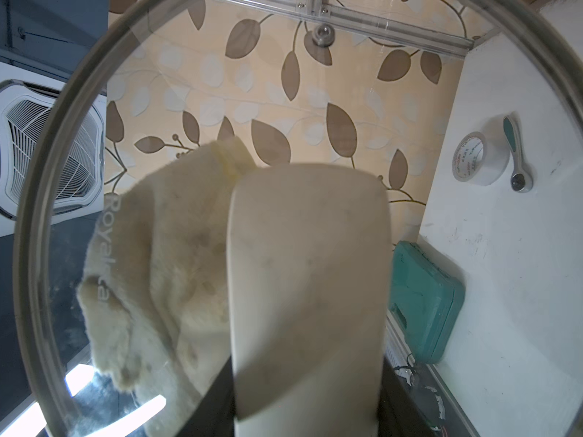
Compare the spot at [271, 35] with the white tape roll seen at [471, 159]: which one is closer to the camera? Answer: white tape roll seen at [471, 159]
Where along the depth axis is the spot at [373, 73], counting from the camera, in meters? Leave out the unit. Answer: 0.657
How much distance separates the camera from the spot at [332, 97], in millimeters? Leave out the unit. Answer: 673
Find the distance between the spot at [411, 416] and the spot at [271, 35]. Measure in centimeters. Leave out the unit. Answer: 76.4
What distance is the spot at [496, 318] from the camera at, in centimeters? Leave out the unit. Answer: 41.5
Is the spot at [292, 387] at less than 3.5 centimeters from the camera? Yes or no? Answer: No.
